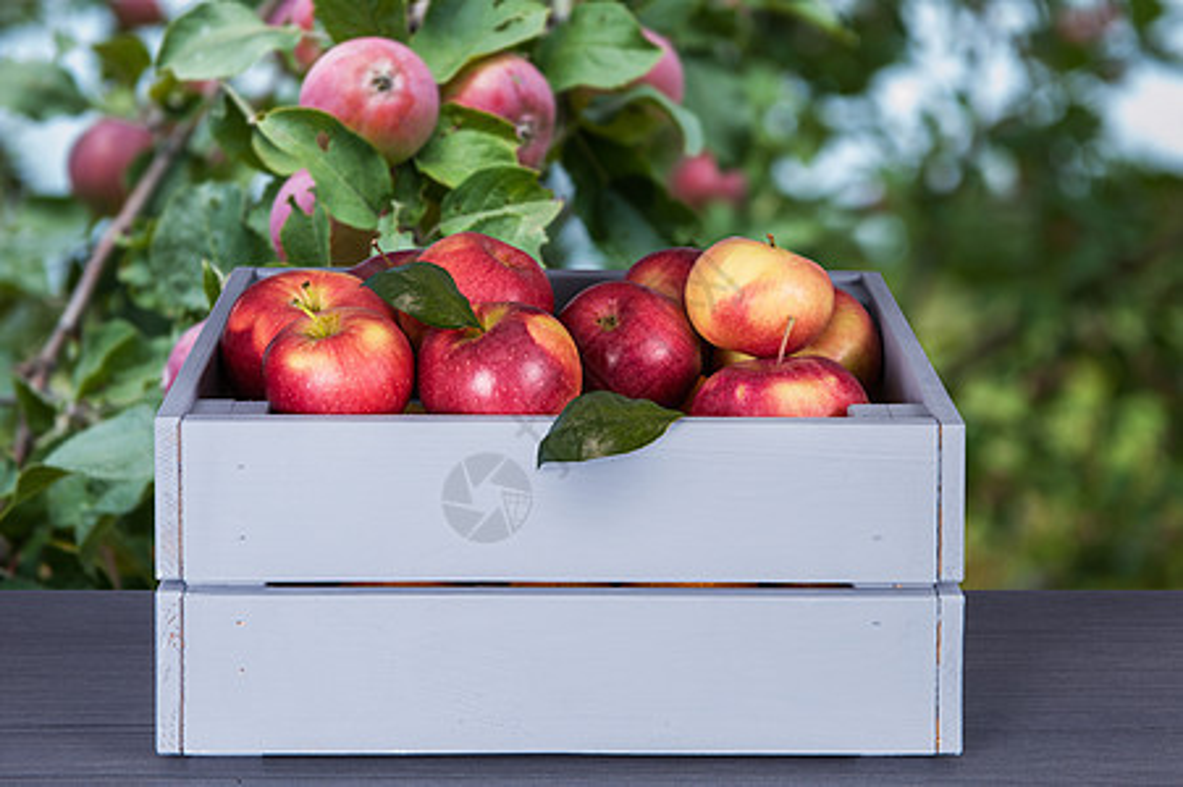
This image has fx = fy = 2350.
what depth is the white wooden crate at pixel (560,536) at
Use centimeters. 103.2 centimeters
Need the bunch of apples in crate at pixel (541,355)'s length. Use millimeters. 322 millimeters
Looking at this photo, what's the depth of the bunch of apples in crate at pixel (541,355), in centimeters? 108.6 centimeters
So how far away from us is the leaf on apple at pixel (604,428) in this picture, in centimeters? 101.6 centimeters
